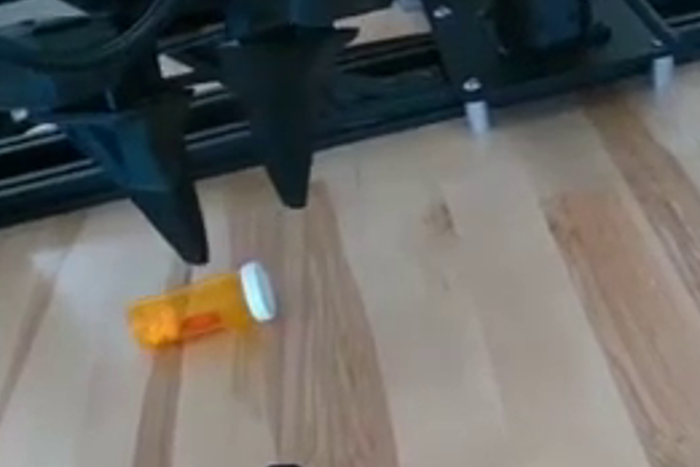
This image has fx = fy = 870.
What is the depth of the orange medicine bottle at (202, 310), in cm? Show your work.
True size ≈ 6.7 cm
Endpoints: (135, 334), (272, 287)
Apparent size = √((272 - 135)² + (334 - 287)²) = 145 px
Depth = focal length · true size / apparent size = 870 · 6.7 / 145 = 40.2 cm
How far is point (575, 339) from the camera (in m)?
0.361
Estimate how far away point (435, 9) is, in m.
0.560
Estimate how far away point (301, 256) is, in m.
0.439
